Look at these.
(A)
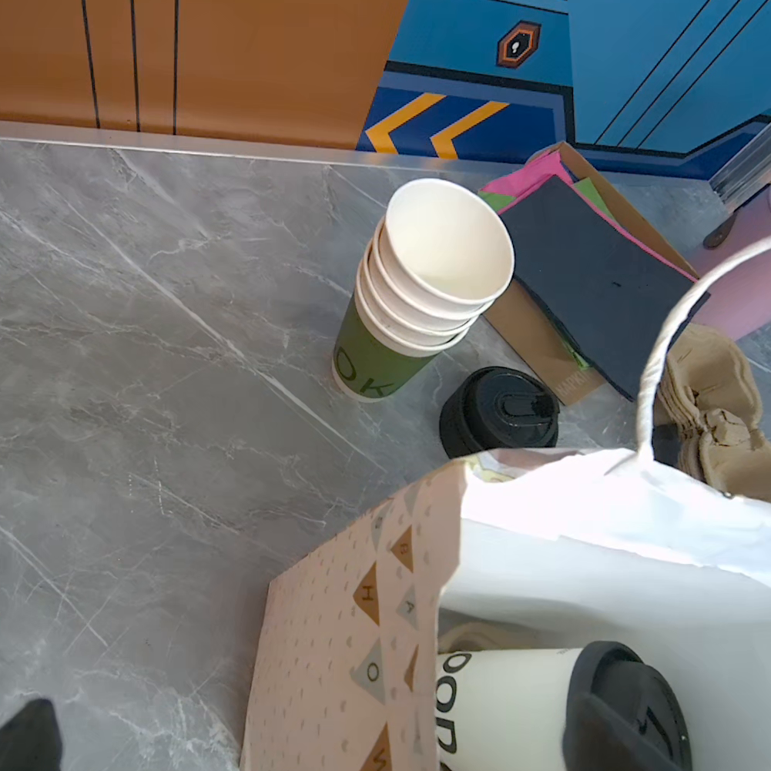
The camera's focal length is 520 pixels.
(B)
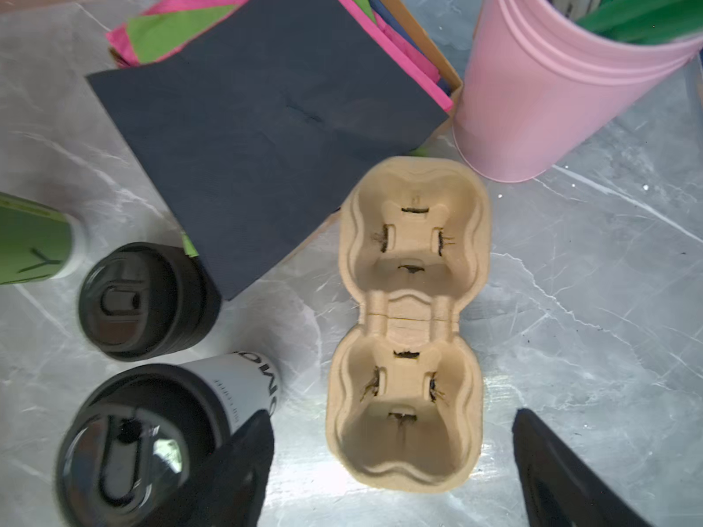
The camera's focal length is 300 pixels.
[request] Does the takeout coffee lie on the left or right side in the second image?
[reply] Left.
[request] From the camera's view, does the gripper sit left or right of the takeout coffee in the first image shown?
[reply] Left.
